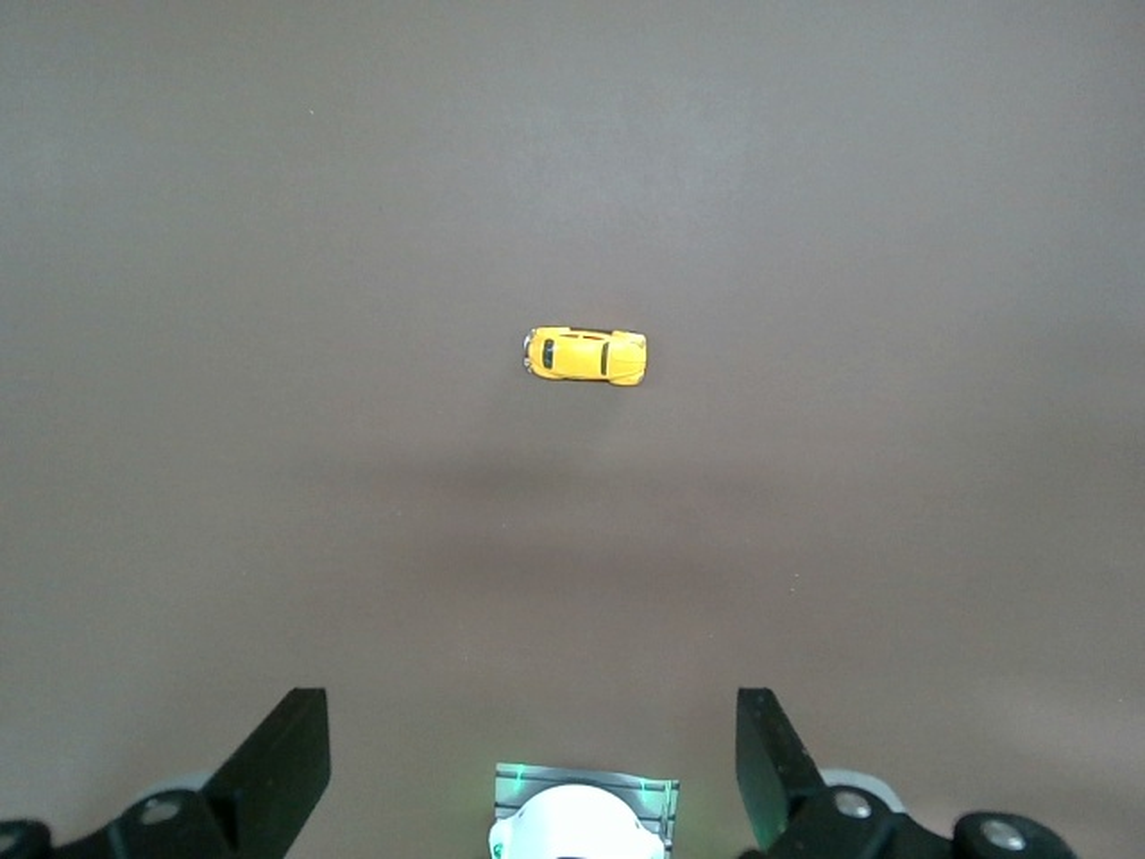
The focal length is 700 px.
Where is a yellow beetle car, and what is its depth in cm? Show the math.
Position in the image: (559, 353)
Edges: (525, 350), (645, 360)
Apparent span = √((645 - 525)² + (360 - 350)²) = 120 px
Actual span ≈ 10.7 cm
Depth = focal length × actual span / apparent span = 700 × 10.7 / 120 = 62.4 cm
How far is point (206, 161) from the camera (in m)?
0.62
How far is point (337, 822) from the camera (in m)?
0.76
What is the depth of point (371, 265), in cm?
63.0
